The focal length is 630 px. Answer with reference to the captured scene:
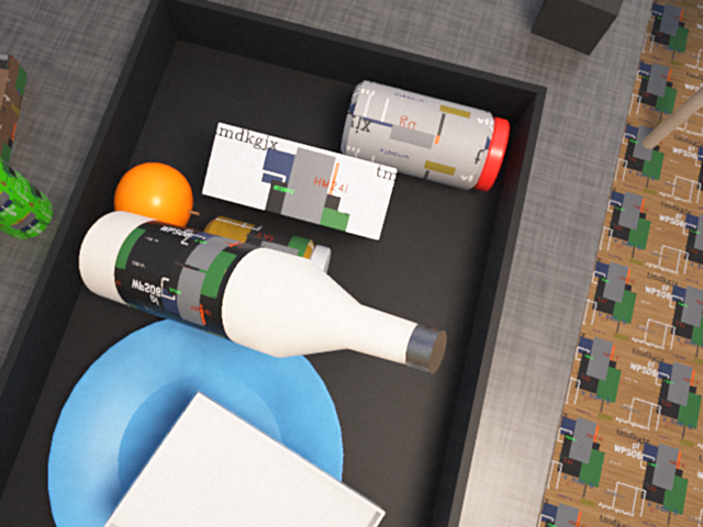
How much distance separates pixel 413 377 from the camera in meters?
0.61

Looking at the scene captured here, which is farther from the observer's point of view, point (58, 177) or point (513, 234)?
point (58, 177)

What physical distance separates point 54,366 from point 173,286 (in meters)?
0.21

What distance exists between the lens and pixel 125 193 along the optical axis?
22.60 inches

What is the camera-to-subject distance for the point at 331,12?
2.348 ft

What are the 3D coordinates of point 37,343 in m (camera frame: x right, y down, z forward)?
(-0.279, 0.071, 0.562)

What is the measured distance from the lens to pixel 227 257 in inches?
18.30

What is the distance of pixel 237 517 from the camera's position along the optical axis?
0.53 metres

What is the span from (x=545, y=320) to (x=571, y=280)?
5.1 centimetres

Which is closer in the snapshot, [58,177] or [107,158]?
[107,158]

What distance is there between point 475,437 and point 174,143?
1.377 feet

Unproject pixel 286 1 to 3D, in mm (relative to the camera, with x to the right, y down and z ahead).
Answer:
(-74, -297, 717)

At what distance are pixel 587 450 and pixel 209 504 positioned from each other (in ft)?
2.97

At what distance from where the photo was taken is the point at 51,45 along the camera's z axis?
0.69 meters

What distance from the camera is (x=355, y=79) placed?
2.227 ft

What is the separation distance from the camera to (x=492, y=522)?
0.59 m

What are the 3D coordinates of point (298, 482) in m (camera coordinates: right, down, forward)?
(-0.046, 0.189, 0.545)

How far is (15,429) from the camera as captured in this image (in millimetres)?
564

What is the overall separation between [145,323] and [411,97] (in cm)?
33.8

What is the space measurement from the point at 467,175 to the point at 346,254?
0.14m

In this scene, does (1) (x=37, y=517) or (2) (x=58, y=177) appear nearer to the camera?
(1) (x=37, y=517)
